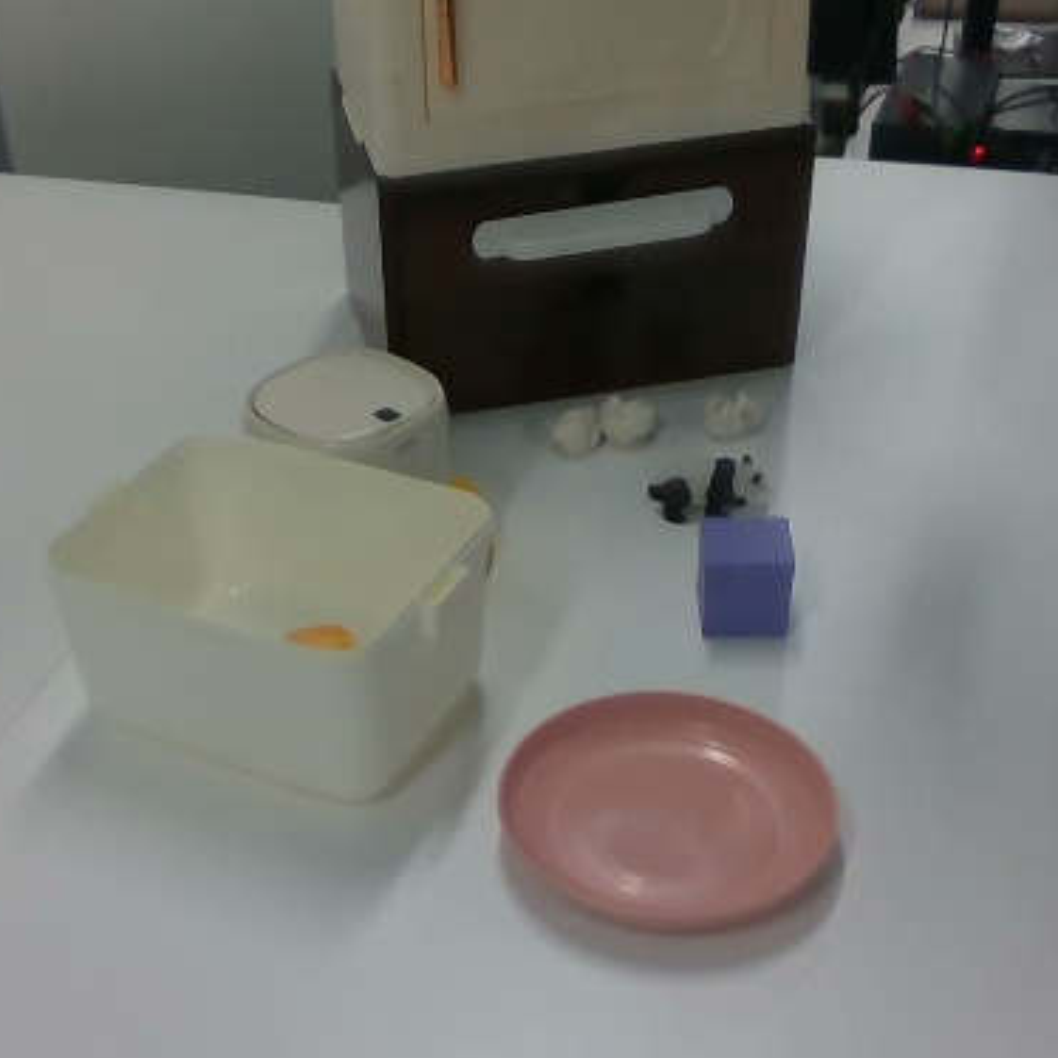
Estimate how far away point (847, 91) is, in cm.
105.0
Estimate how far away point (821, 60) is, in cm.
103.3
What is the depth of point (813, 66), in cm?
103.3
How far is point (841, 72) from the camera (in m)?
1.027
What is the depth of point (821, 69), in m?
1.032
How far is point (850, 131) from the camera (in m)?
1.071
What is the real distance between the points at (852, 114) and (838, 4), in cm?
7.6
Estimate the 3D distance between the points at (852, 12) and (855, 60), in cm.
3.5
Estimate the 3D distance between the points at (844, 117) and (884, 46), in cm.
10.0
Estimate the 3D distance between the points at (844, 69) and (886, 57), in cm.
12.3
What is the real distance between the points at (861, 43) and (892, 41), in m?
0.094
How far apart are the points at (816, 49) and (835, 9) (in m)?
0.025
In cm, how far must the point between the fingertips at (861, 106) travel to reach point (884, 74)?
4.3
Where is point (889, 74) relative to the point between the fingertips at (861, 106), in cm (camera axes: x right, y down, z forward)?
2.5, -2.7, 2.3
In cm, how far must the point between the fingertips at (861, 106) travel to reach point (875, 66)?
4.4
